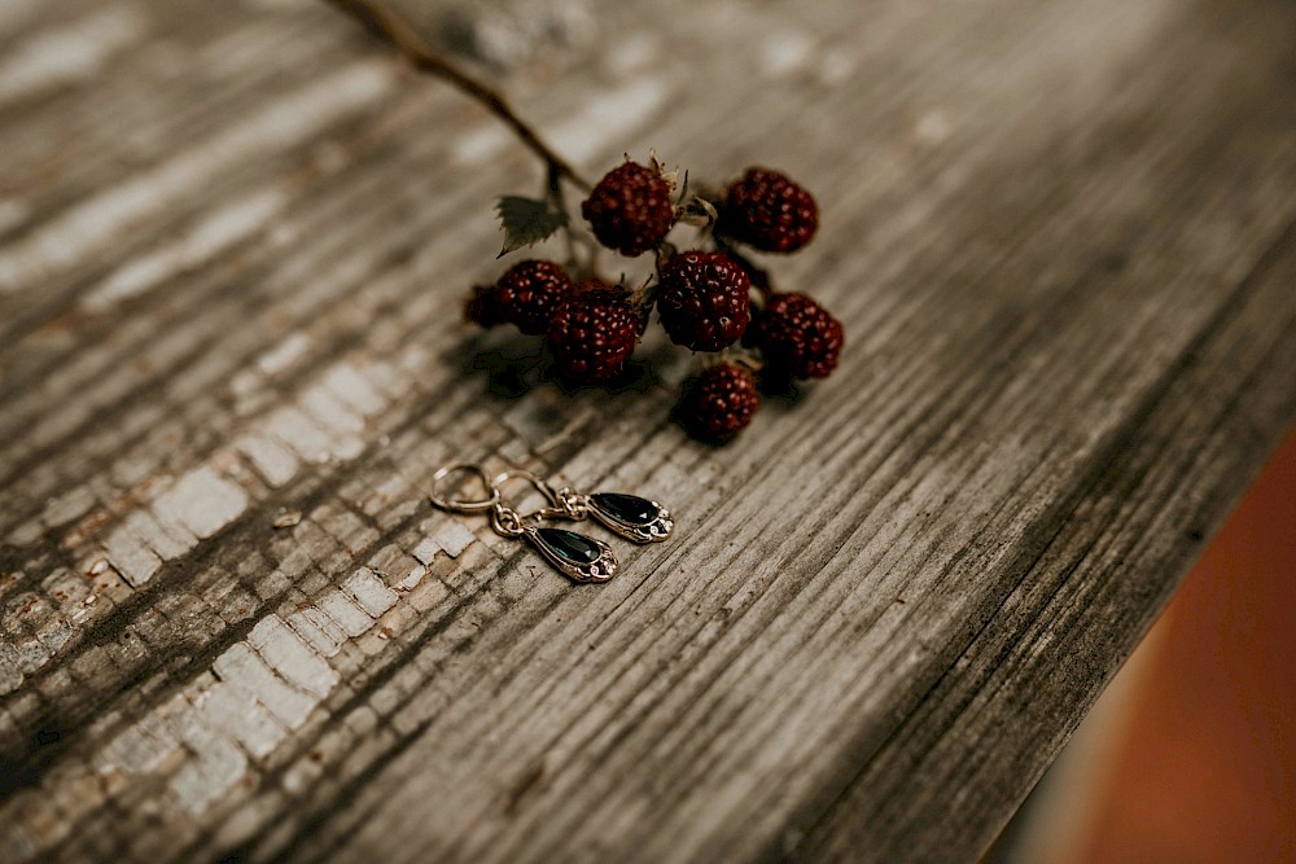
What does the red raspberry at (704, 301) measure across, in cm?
1.8 cm
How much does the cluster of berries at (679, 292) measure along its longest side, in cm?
7.2 cm
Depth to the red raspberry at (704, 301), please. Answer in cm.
21.4 cm
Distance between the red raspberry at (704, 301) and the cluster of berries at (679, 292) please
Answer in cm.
0.5 cm
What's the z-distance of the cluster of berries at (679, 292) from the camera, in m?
0.216 m
